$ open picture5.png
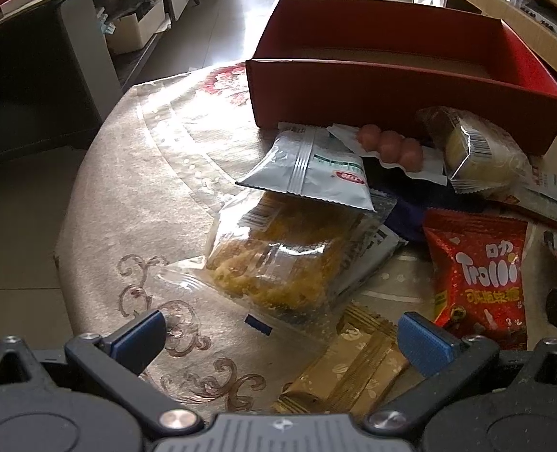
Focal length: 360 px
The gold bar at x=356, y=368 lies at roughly 17.5 centimeters from the camera.
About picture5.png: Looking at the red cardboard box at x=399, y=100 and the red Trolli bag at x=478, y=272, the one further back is the red cardboard box.
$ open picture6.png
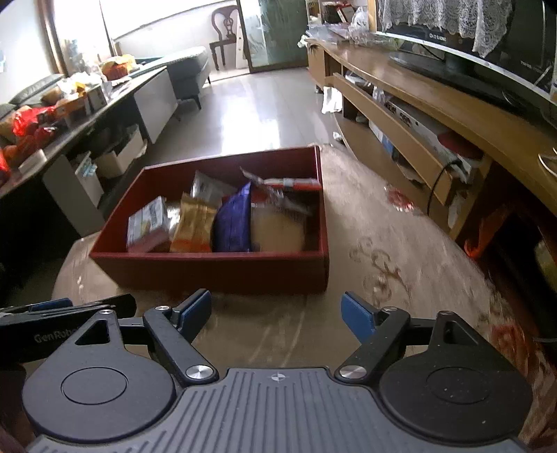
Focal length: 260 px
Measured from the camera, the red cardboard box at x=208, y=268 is 24.5 centimeters away.
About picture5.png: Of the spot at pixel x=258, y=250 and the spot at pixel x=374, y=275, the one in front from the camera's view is the spot at pixel x=258, y=250.
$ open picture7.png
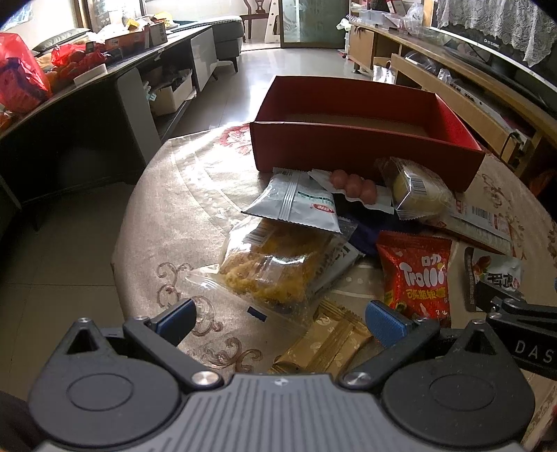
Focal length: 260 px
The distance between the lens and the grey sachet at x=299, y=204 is 20.0 centimeters.
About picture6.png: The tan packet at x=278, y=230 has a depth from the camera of 26.7 centimeters.
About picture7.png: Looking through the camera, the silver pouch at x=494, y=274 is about 19.9 centimeters away.
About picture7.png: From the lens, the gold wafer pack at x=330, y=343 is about 17.9 centimeters away.
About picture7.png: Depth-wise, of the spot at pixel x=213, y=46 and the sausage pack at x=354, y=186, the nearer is the sausage pack at x=354, y=186.
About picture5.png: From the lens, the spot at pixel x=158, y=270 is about 22.9 centimeters away.
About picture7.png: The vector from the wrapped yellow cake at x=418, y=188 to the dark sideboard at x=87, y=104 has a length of 62.2 centimeters.
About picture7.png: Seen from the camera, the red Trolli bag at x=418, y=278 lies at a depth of 20.0 centimeters.
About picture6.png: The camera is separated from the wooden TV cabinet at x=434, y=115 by 32.2 centimeters.
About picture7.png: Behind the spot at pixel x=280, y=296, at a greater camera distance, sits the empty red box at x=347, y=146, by 9.6 centimeters.
